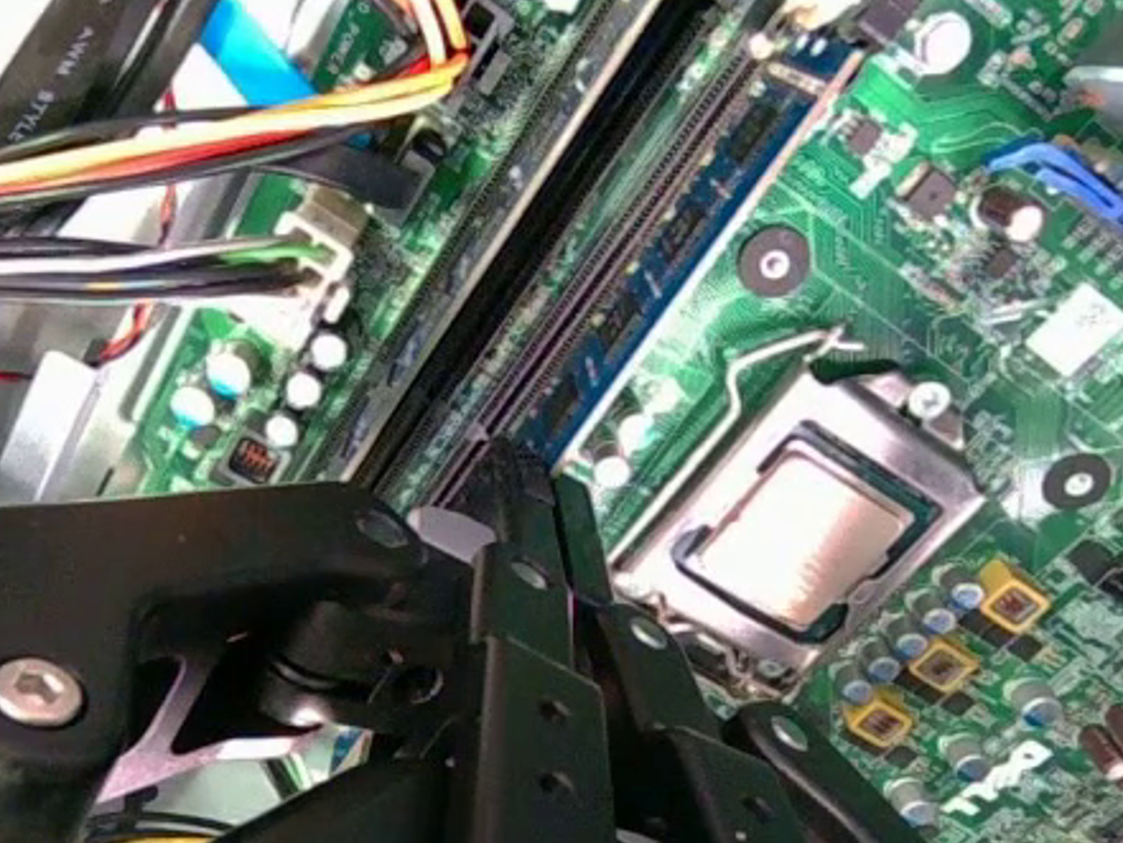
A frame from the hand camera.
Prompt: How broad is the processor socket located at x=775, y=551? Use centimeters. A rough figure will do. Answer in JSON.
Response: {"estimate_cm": 6}

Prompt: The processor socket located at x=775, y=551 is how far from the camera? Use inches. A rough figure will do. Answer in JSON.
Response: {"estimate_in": 8}

